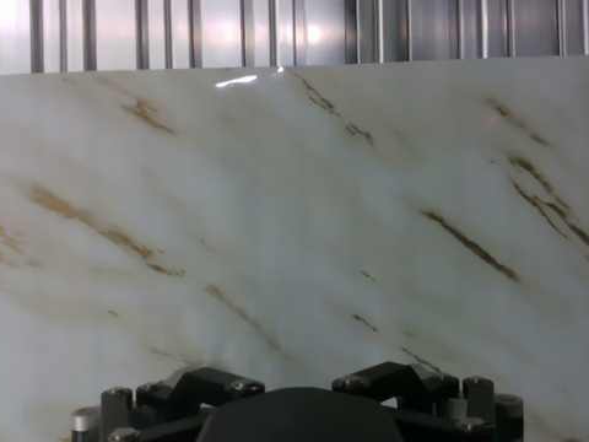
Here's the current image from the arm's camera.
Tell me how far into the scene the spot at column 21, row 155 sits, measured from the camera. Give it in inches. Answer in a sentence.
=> From the viewpoint of this photo, the spot at column 21, row 155 is 16.8in away.
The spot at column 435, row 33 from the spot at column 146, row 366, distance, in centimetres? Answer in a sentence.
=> Taking depth into account, the spot at column 435, row 33 and the spot at column 146, row 366 are 34.0cm apart.
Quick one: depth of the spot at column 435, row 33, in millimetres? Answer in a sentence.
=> Along the camera's viewing axis, the spot at column 435, row 33 is 429mm out.
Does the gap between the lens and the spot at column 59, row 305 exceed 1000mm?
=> no
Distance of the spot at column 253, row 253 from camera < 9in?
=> no
